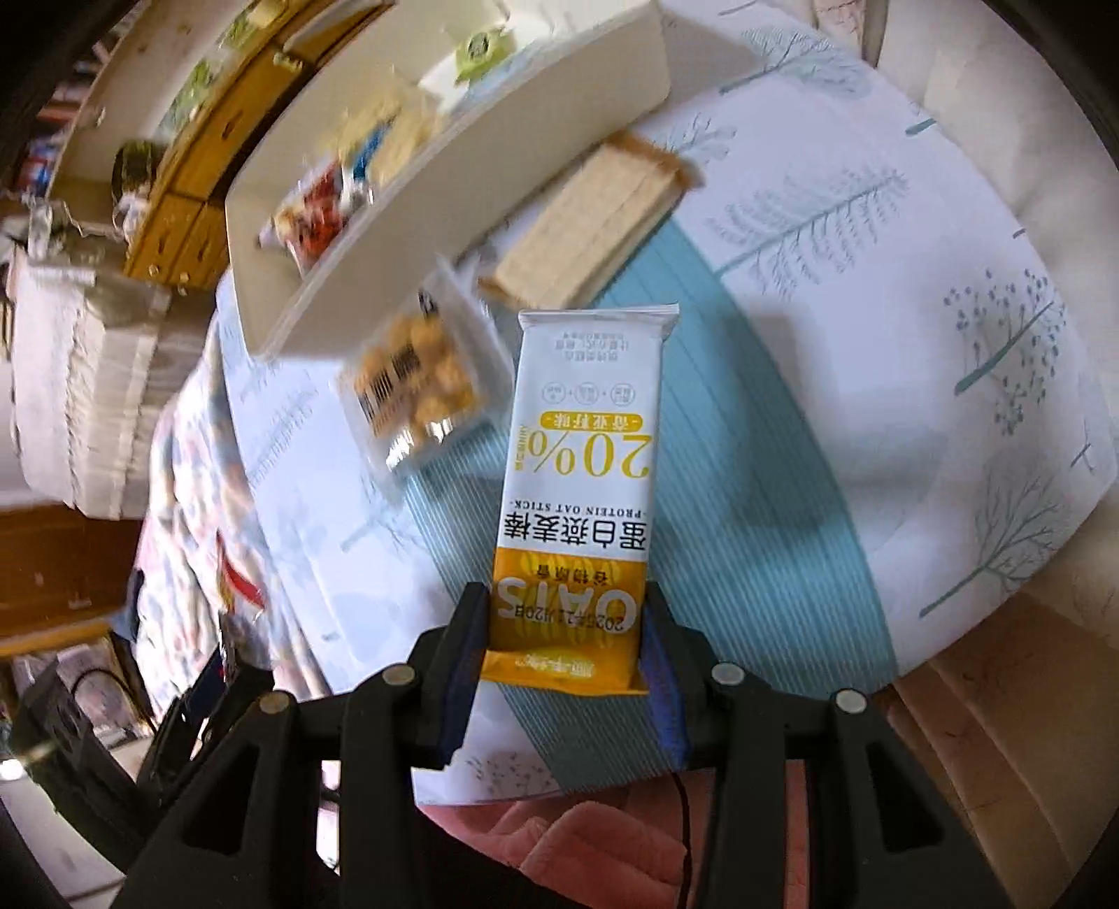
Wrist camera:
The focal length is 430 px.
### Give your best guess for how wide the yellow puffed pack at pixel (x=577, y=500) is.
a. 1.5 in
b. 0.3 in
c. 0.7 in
a. 1.5 in

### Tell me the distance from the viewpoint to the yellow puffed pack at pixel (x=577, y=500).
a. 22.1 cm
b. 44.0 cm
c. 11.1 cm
c. 11.1 cm

